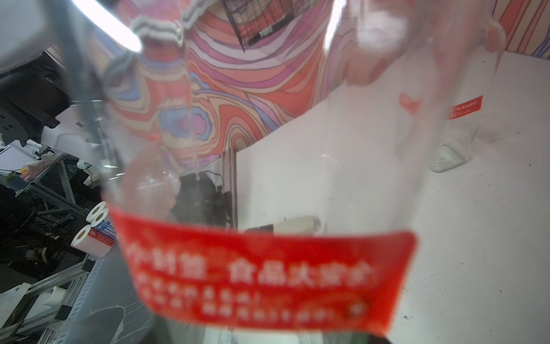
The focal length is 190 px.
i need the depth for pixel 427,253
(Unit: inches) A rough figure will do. ~11 in.
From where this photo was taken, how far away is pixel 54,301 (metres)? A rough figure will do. ~0.58 m.
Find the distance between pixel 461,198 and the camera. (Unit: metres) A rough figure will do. ~0.30 m.
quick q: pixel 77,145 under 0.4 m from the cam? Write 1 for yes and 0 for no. 1
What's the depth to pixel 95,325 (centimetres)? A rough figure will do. ~45 cm.
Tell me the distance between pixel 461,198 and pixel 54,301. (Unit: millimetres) ~1037 mm.
